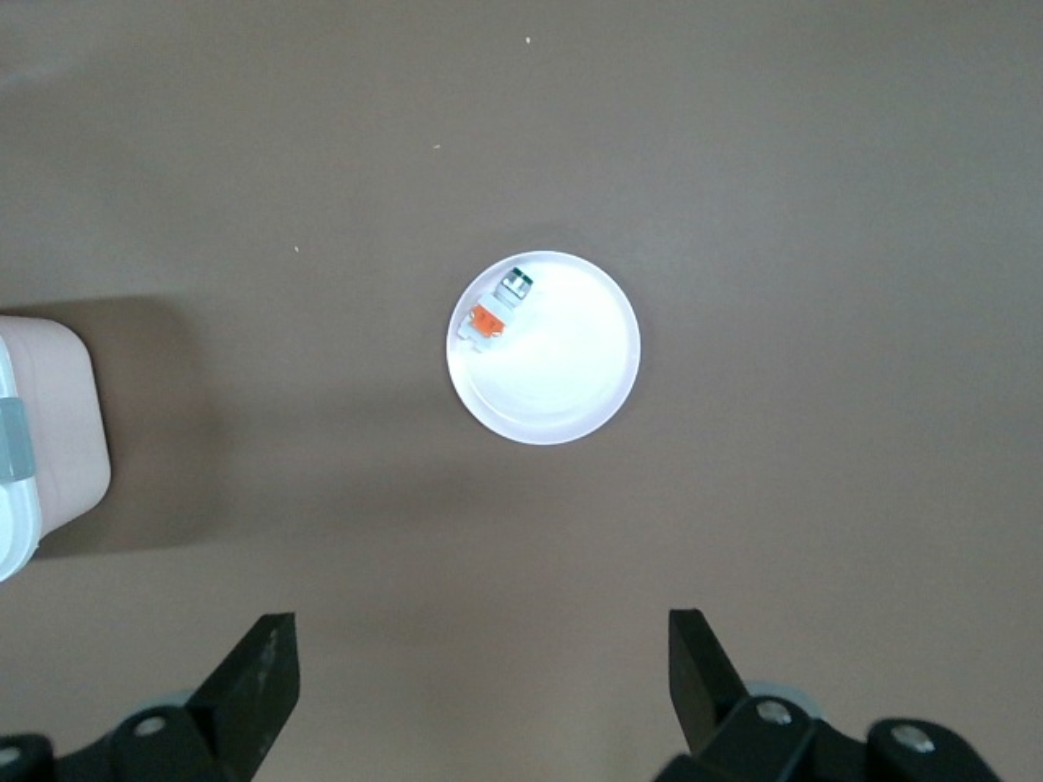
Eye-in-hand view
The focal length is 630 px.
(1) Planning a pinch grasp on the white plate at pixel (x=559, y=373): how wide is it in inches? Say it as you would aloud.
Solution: seven inches
